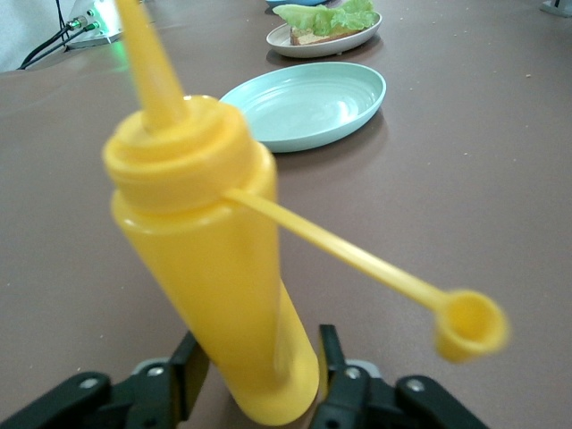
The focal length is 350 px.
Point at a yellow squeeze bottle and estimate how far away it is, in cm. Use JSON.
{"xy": [183, 151], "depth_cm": 7.1}
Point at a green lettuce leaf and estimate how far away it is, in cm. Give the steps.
Position in the image: (354, 15)
Opposite edges: (286, 21), (376, 15)
Apparent size = sqrt((376 - 286)^2 + (21 - 15)^2) = 90 px
True size ≈ 15.3 cm
Distance = focal length * true size / apparent size = 350 * 15.3 / 90 = 59.5 cm
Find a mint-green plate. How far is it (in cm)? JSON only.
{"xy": [298, 107], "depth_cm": 42.0}
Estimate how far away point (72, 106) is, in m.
0.605
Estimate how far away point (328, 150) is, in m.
0.343
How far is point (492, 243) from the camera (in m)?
0.224
